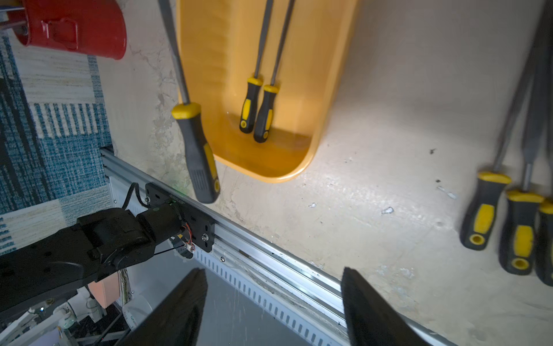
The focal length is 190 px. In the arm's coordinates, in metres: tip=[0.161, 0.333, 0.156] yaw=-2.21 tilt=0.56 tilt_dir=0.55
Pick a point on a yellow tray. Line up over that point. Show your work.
Yellow tray: pixel (217, 25)
Going straight down, the gripper lands at: (341, 188)
Offset right in the picture ≈ -0.146 m
Offset up in the picture ≈ 0.166 m
Picture right, in the arm's axes = (cos(yaw), sin(yaw)) = (cos(-2.21), sin(-2.21)) = (-0.597, -0.803)
Picture up, in the arm's axes = (-sin(yaw), cos(yaw)) = (0.803, -0.597)
Move = offset right × picture right + offset up × picture up = -0.146 × (-0.597, -0.803) + 0.166 × (0.803, -0.597) = (0.220, 0.018) m
New position = tip + move = (0.161, 0.333) + (0.220, 0.018) = (0.381, 0.351) m
Length of the move = √(0.220² + 0.018²) = 0.221 m
Lined up to begin with (within 0.02 m)? 0.221 ≥ 0.02, so no
